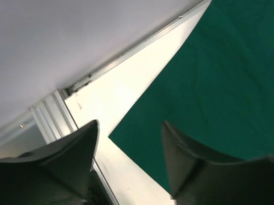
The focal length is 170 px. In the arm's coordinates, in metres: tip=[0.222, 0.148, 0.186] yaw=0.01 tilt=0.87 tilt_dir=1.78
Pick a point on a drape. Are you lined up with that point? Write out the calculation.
Drape: pixel (214, 85)
Spot straight below the gripper: (155, 110)
Gap right in the picture ≈ 0.101 m
Gap up in the picture ≈ 0.046 m
Picture right, in the arm's axes = (cos(yaw), sin(yaw)) = (cos(0.01), sin(0.01)) = (1.000, 0.010)
Picture up, in the arm's axes = (-sin(yaw), cos(yaw)) = (-0.010, 1.000)
Move = gap right × picture right + gap up × picture up = 0.101 × (1.000, 0.010) + 0.046 × (-0.010, 1.000) = (0.101, 0.047) m
Target = tip + move = (0.222, 0.148) + (0.101, 0.047) = (0.323, 0.195) m
Distance to move = √(0.101² + 0.047²) = 0.111 m
Lined up (within 0.02 m)? 0.111 ≥ 0.02, so no
